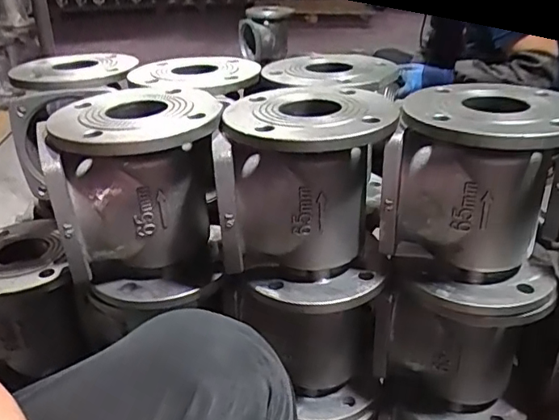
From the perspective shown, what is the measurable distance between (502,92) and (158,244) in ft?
1.47

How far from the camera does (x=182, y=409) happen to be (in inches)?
13.51

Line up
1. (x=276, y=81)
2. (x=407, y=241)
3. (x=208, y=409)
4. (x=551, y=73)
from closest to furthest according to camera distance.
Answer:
(x=208, y=409)
(x=407, y=241)
(x=276, y=81)
(x=551, y=73)

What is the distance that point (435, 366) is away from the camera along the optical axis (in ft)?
2.19

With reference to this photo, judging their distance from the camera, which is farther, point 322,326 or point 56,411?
point 322,326

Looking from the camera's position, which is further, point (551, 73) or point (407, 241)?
point (551, 73)

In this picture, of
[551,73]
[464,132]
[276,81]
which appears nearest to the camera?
[464,132]

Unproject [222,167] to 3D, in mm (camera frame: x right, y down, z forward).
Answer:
(-55, -41, 508)

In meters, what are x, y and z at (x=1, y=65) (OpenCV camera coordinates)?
(-1.329, -0.693, 2.500)

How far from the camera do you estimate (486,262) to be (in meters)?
0.58

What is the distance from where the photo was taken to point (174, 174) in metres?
0.56

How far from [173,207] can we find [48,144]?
0.14 m

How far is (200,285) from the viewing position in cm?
61.0

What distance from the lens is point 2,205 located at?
1.98 meters

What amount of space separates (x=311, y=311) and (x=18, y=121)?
47.9cm

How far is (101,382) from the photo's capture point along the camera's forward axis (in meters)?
0.35

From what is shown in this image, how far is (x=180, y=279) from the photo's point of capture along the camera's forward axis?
0.62 meters

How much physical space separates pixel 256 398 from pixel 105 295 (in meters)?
0.30

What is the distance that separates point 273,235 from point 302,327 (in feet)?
0.43

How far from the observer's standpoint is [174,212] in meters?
0.58

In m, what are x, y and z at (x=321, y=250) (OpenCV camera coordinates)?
(0.047, 0.045, 0.580)

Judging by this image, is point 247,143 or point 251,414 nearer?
point 251,414
